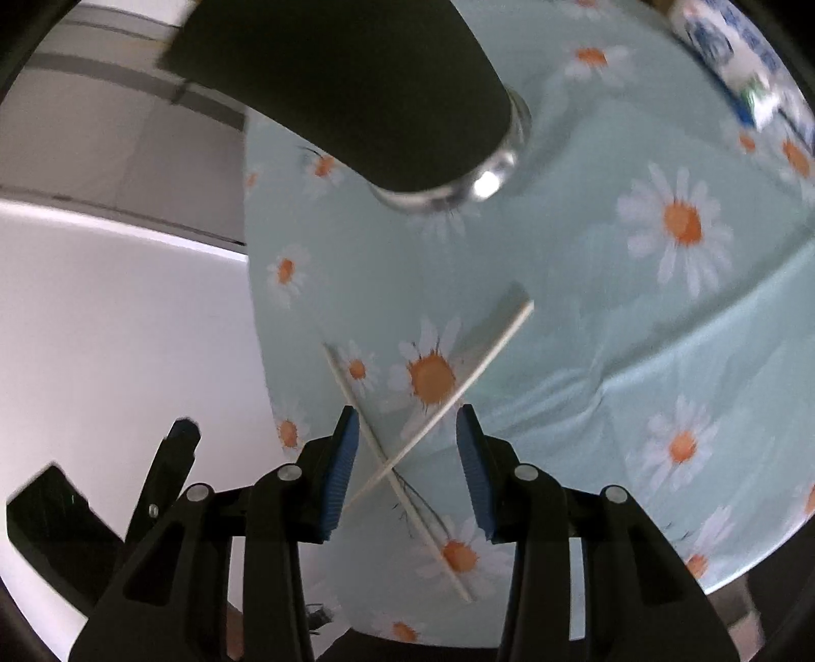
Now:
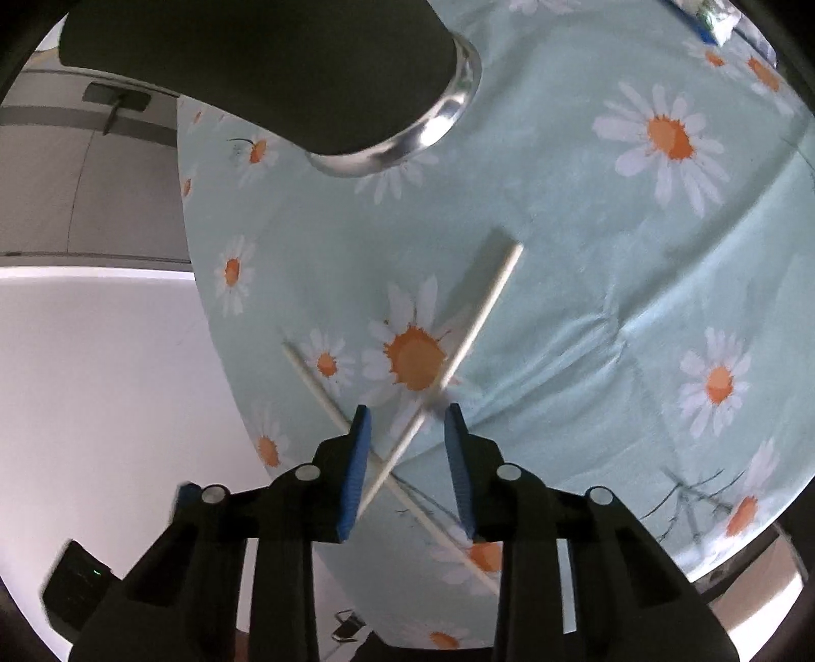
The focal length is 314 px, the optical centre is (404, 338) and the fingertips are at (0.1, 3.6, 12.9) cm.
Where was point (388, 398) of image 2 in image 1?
[403, 407]
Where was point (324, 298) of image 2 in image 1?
[365, 314]
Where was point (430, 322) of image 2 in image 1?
[449, 352]
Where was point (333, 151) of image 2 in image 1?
[393, 188]
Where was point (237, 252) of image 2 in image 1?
[292, 256]
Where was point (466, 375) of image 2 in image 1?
[469, 399]
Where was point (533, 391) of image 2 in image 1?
[522, 422]
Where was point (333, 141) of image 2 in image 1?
[394, 180]
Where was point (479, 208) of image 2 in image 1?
[506, 263]
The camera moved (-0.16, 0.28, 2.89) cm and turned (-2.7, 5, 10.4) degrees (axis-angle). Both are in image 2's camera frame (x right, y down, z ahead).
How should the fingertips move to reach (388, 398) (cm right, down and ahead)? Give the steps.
In image 1: (403, 407)
Lens distortion: small
Without the rotation = (403, 407) rotated by (2.7, -5, -10.4) degrees = (387, 393)
Parallax in y = 393 - 398 = -5 px, too small to triangulate
Depth ~ 14.4 cm
Right of the camera = (x - centre x) * depth / focal length = (388 - 404) * 14.4 / 314 = -0.7 cm
Down from the camera = (y - centre y) * depth / focal length = (398 - 338) * 14.4 / 314 = 2.8 cm
From the fingertips = (right, down, depth) - fingertips = (-0.7, 2.8, 14.4) - (0.1, 3.6, 12.9) = (-0.8, -0.8, 1.5) cm
Between the fingers? no
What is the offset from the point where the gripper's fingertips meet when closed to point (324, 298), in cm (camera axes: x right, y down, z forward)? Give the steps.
In image 1: (365, 314)
Lens distortion: small
Without the rotation = (365, 314) rotated by (2.7, -5, -10.4) degrees = (332, 309)
Parallax in y = 309 - 298 = 11 px
Pixels from centre = 309 - 338 = -29 px
Depth = (focal length * move down - pixels from centre * move ahead) / parallax = (314 * 0.28 - (-29) * 2.89) / 11 = (87.92 - (-83.81)) / 11 = 171.73 / 11 = 15.6 cm
Right of the camera = (x - centre x) * depth / focal length = (324 - 404) * 15.6 / 314 = -4.0 cm
Down from the camera = (y - centre y) * depth / focal length = (298 - 338) * 15.6 / 314 = -2.0 cm
From the fingertips = (right, down, depth) - fingertips = (-4.0, -2.0, 15.6) - (0.1, 3.6, 12.9) = (-4.1, -5.6, 2.7) cm
Between the fingers? no
